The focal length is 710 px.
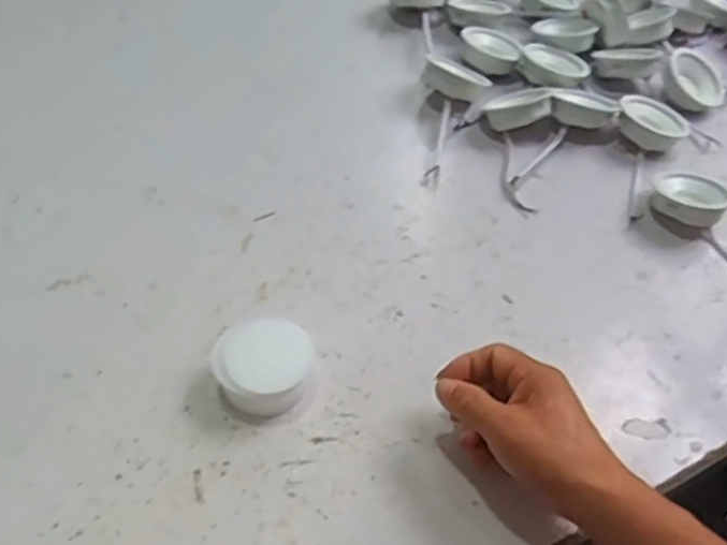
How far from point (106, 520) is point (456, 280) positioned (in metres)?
0.31

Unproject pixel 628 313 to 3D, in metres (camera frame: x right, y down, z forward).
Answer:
(0.212, 0.033, 0.560)

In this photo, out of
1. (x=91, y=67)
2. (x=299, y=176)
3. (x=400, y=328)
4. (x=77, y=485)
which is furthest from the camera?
(x=91, y=67)

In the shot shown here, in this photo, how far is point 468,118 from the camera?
699 mm

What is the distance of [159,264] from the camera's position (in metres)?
0.57

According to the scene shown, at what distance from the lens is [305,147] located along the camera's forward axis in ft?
2.18

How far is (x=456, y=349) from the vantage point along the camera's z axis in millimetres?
528

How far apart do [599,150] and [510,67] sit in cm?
13.4

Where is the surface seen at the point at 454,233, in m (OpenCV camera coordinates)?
(0.079, -0.034, 0.612)

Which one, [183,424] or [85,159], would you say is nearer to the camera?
[183,424]

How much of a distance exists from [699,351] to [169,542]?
1.325ft

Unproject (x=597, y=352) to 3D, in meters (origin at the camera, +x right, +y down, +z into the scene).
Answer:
(0.178, 0.061, 0.533)

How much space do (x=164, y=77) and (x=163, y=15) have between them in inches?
4.62

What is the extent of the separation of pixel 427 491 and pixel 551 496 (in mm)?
88

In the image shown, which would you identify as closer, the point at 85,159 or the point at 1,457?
the point at 1,457

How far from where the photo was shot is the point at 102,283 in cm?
56.1

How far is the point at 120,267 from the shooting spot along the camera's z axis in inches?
22.51

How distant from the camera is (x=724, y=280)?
1.911 feet

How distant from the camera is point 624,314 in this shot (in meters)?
0.56

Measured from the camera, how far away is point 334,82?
0.73m

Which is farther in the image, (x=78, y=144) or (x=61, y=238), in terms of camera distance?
(x=78, y=144)

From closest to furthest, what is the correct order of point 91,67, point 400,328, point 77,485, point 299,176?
point 77,485
point 400,328
point 299,176
point 91,67

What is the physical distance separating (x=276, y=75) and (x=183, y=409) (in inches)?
14.76
